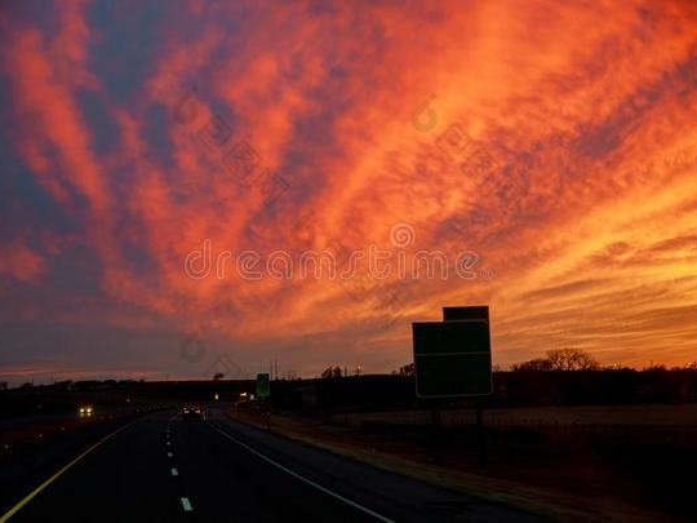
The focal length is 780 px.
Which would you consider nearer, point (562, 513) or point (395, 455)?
point (562, 513)

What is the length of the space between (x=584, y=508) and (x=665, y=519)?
5.66 feet

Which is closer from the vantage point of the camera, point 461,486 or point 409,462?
point 461,486

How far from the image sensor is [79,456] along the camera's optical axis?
106ft

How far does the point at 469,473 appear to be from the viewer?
26.3 metres

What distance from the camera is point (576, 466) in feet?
114

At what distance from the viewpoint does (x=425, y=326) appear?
99.0ft

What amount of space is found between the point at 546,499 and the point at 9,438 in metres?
42.9

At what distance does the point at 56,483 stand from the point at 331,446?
19.4 meters

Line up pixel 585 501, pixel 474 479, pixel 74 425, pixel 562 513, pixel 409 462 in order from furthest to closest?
pixel 74 425 → pixel 409 462 → pixel 474 479 → pixel 585 501 → pixel 562 513

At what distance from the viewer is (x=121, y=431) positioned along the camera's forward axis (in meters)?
56.0

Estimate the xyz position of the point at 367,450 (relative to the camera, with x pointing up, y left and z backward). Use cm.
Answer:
(-919, -91, -3813)

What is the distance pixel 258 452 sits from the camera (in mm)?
33980

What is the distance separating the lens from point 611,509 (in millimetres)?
17388

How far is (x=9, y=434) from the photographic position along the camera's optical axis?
57469 mm

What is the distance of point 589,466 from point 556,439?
17.5m

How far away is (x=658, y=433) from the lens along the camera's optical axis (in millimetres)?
60023

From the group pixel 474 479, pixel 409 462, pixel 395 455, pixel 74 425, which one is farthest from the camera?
pixel 74 425

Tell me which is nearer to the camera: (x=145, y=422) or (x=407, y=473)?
(x=407, y=473)

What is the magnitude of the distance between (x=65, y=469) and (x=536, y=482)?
1559 centimetres

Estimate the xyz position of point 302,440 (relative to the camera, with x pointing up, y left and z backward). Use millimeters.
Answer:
(-10174, 2597, -44299)

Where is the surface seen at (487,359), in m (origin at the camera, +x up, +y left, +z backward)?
(-3.86, -5.45, -30.73)

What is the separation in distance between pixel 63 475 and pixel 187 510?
9.96 m
